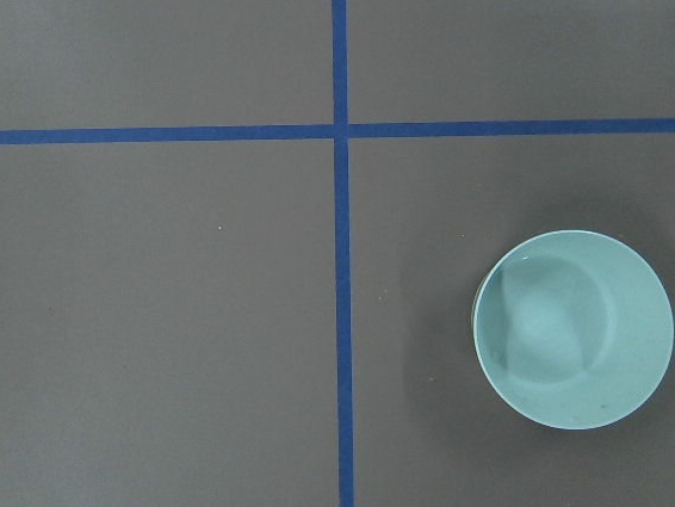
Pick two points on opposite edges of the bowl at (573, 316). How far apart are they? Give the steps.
Real size ≈ 12.4 cm
Edge pixels: (573, 230), (573, 428)
Apparent size = 428 - 230 = 198 px
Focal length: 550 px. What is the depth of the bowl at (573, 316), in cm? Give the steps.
Depth = focal length · real size / apparent size = 550 · 12.4 / 198 = 34.4 cm
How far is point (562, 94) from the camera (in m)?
0.39
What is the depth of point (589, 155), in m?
0.38
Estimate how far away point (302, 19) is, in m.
0.39
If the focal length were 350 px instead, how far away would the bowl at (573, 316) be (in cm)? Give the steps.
Depth = focal length · real size / apparent size = 350 · 12.4 / 198 = 21.9 cm
